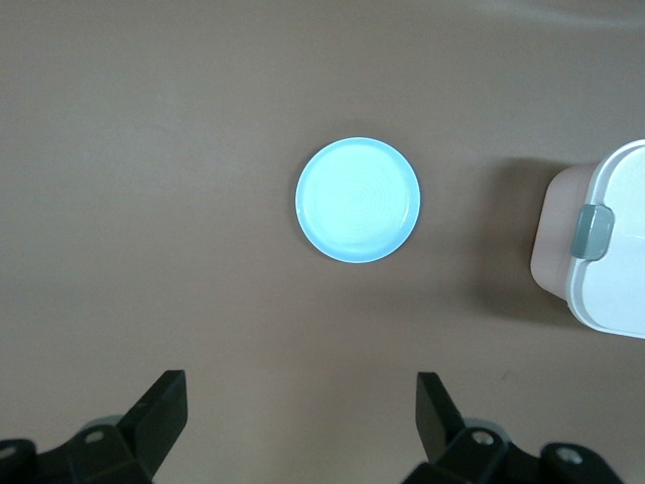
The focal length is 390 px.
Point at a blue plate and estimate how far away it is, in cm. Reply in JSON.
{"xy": [357, 192], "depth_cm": 59.3}
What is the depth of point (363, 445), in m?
0.654
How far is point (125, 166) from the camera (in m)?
0.579
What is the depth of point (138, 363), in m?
0.620
